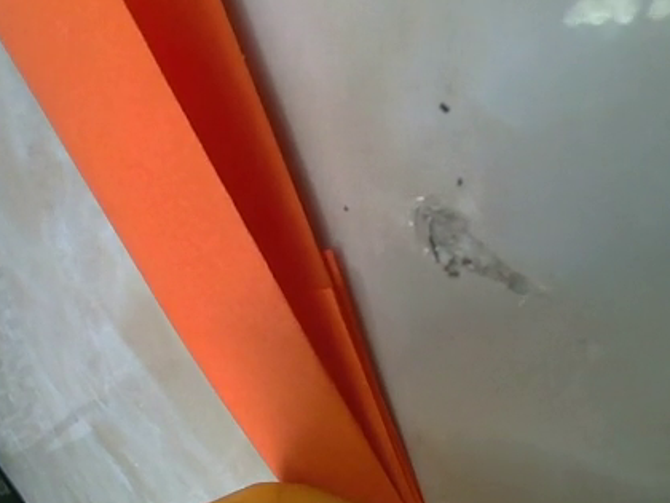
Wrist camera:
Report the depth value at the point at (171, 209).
3.4 inches
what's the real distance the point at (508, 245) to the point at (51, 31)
2.8 inches
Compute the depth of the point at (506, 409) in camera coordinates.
2.4 inches
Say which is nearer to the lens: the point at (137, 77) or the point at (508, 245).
the point at (508, 245)
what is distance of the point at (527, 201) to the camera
2.1 inches
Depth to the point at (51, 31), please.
3.5 inches
